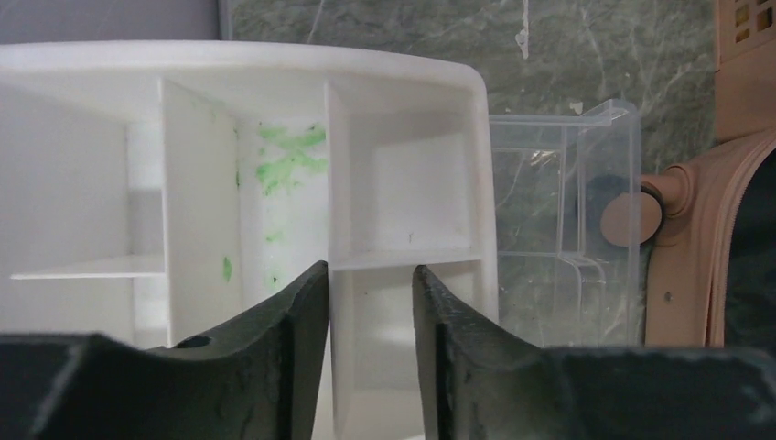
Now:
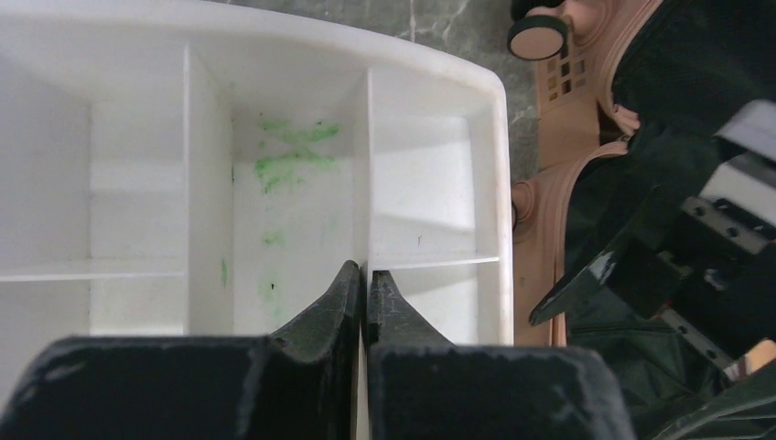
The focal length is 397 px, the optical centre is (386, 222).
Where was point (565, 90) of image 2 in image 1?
[764, 24]
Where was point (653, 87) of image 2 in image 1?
out of view
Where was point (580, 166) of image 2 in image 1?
[768, 146]
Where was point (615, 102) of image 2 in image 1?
out of view
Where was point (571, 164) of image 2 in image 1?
[752, 143]
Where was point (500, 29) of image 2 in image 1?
out of view
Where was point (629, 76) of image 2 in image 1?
out of view
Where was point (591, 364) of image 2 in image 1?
on the gripper
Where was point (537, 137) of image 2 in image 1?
[713, 95]
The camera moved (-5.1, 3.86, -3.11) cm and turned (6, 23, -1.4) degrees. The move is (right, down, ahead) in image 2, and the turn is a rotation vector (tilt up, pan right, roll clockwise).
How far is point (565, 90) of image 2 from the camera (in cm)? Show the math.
Same point in image 1: (764, 24)
Lens distortion: small
Without the rotation = (764, 24) rotated by (-6, -23, 1.4) degrees = (530, 116)
Parallax in x = 530 - 565 = -35 px
Pixels from centre = 530 - 386 = 144 px
Depth = (focal length · move right - pixels from centre · move ahead) / parallax = (397 · (-5.1) - 144 · (-3.11)) / (-35) = (-2024.7 - (-447.84)) / (-35) = -1576.86 / (-35) = 45.1 cm
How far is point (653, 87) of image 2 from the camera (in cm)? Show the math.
Same point in image 1: out of view, so can't triangulate
Estimated depth ≈ 36.7 cm
